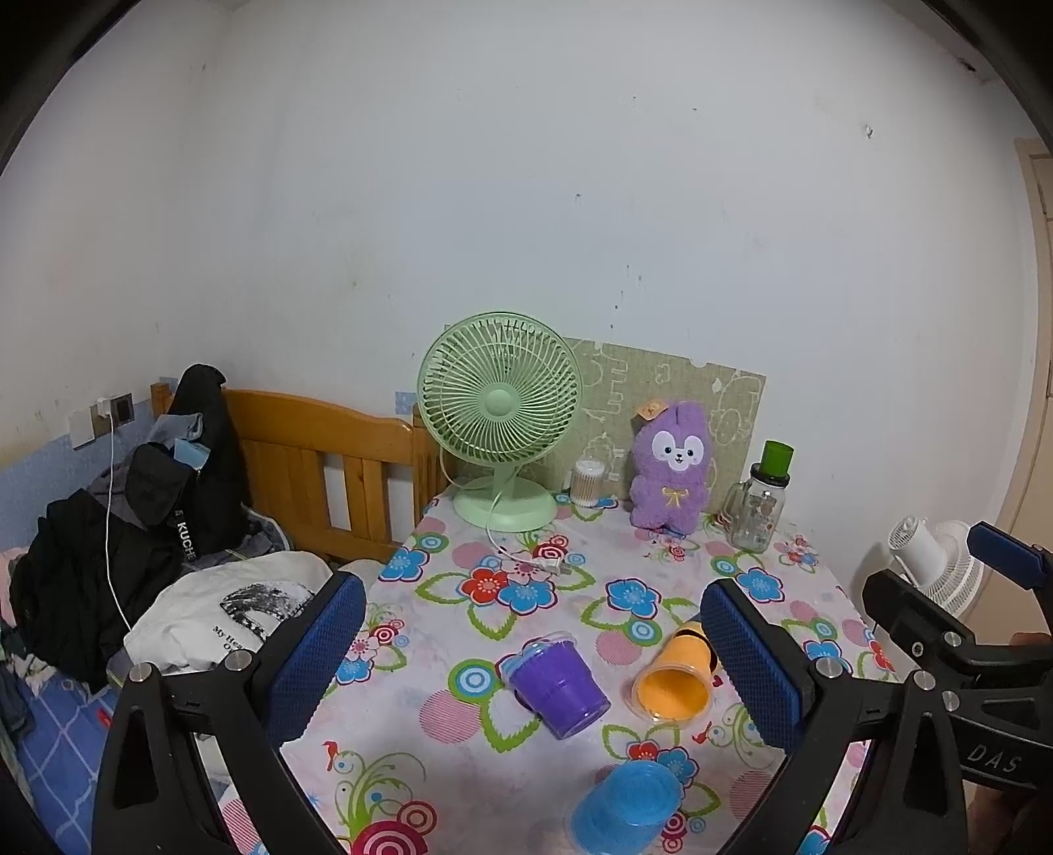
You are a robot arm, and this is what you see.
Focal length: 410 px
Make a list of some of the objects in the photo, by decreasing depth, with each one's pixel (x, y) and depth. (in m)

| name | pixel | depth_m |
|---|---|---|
| wooden bed headboard | [285, 439] | 0.769 |
| cotton swab container | [588, 475] | 0.700 |
| purple plush toy | [672, 452] | 0.636 |
| glass jar | [754, 511] | 0.588 |
| green desk fan | [497, 391] | 0.495 |
| orange plastic cup | [675, 687] | 0.333 |
| purple plastic cup | [550, 676] | 0.300 |

